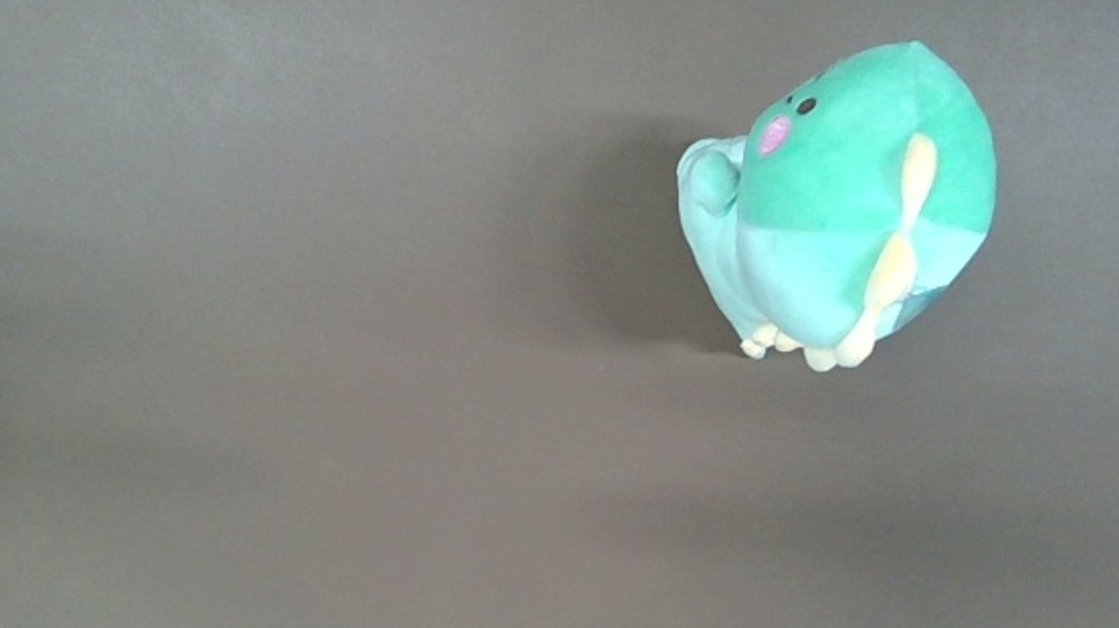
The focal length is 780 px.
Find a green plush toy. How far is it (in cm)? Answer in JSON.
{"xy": [829, 223], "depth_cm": 31.5}
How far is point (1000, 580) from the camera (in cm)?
54.3
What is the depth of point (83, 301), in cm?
51.4
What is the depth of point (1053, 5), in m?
0.44
